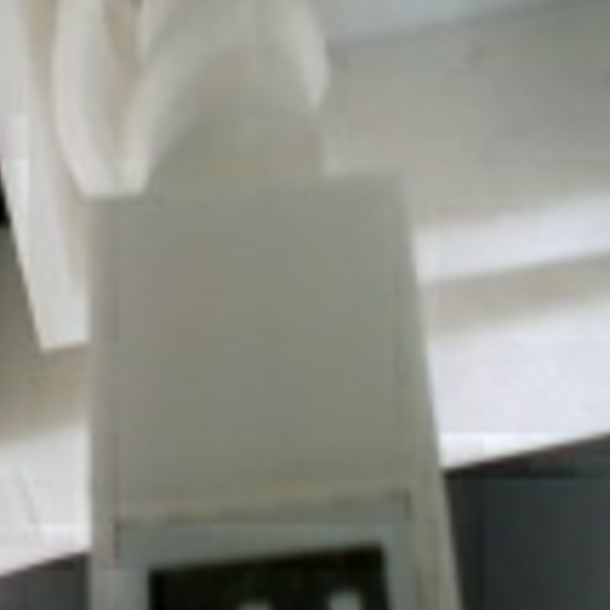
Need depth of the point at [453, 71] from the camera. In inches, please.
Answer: 6.2 inches
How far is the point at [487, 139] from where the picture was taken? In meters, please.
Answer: 0.150 meters
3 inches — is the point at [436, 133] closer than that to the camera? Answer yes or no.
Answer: no
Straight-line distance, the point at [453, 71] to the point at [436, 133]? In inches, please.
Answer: 0.4 inches
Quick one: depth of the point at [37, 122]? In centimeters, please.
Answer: 10.9 centimeters
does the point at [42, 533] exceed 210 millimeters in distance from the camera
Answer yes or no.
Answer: no
